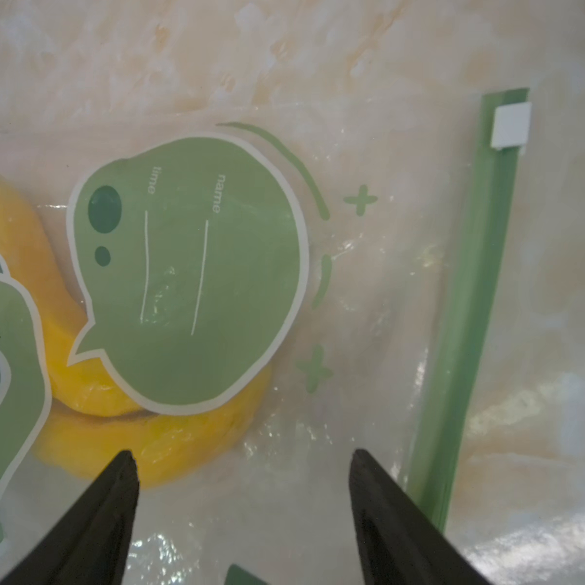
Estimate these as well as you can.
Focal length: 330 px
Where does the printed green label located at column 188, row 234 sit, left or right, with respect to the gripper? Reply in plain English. Hmm, left.
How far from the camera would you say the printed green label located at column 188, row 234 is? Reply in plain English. I'd estimate 13.7 cm.
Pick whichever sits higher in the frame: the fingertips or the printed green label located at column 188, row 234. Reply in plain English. In the frame, the printed green label located at column 188, row 234 appears higher than the fingertips.
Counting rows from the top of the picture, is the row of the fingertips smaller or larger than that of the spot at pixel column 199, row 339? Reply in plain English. The row number is larger for the fingertips.
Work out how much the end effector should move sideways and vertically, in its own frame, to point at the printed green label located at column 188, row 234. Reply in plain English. It's 2.3 cm left and 4.4 cm up.
